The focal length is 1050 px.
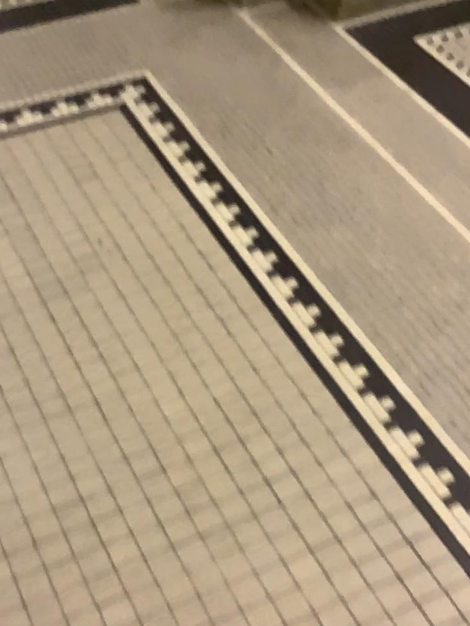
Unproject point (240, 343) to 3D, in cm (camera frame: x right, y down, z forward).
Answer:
(1, 5, 178)

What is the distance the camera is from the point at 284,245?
197cm

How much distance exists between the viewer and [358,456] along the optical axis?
1606 millimetres

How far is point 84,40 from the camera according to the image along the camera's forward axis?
2.56 meters

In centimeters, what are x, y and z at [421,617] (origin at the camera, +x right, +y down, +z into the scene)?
(25, 41, 140)

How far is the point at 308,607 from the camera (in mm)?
1407

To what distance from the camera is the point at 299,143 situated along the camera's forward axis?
2.24 m

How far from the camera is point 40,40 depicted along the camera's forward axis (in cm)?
256

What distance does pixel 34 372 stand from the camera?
67.8 inches

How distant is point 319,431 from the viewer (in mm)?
1640

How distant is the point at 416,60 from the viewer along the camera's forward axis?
251 centimetres

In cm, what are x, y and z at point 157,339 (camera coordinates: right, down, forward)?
(-13, 4, 179)
